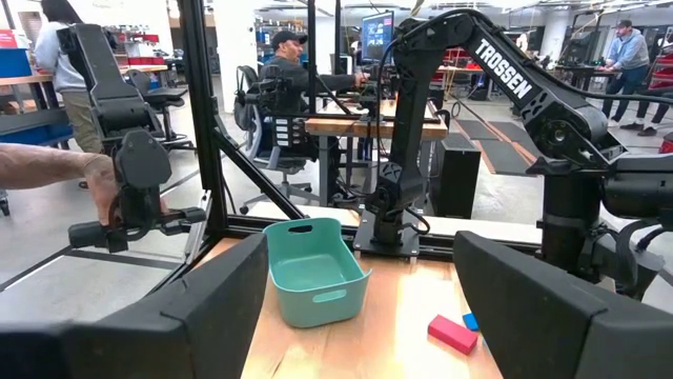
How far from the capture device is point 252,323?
0.296 ft

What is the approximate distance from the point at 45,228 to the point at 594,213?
3133 mm

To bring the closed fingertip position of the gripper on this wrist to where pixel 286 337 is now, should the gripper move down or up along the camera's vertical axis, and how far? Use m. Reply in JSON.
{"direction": "down", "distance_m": 0.193}

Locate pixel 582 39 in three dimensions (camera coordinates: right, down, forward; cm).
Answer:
(345.5, -205.2, 471.4)

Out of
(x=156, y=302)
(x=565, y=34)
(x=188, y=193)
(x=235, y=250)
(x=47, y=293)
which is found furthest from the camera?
(x=565, y=34)

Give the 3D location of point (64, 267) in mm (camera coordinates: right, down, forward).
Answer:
(-1596, 481, 1993)

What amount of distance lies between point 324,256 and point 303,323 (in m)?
0.176

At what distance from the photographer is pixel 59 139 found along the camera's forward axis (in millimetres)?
3053

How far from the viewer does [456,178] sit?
232.3 cm

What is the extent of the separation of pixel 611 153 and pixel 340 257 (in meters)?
0.420

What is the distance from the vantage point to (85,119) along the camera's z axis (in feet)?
8.888

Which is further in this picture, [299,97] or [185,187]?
[185,187]

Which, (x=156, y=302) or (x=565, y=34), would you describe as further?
(x=565, y=34)

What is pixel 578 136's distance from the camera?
368 mm

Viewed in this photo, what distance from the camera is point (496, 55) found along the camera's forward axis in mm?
435

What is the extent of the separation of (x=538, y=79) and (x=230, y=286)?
450 mm

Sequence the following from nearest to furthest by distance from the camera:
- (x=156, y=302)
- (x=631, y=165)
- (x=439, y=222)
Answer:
1. (x=156, y=302)
2. (x=631, y=165)
3. (x=439, y=222)

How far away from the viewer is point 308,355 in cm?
44.9

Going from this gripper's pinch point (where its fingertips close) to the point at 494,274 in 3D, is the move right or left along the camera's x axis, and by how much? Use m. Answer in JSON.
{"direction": "right", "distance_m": 0.030}

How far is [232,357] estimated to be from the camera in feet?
0.252

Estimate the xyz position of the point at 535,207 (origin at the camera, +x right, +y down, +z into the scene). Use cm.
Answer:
(159.8, 17.0, 269.4)

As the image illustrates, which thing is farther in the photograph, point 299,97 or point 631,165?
point 299,97

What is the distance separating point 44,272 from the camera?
195.1cm

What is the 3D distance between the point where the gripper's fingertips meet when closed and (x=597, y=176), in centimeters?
37.9

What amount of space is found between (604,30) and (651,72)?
32.38 inches

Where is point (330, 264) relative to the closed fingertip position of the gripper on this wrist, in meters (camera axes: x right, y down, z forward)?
(-0.018, 0.125, 0.520)

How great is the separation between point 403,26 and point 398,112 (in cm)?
13.3
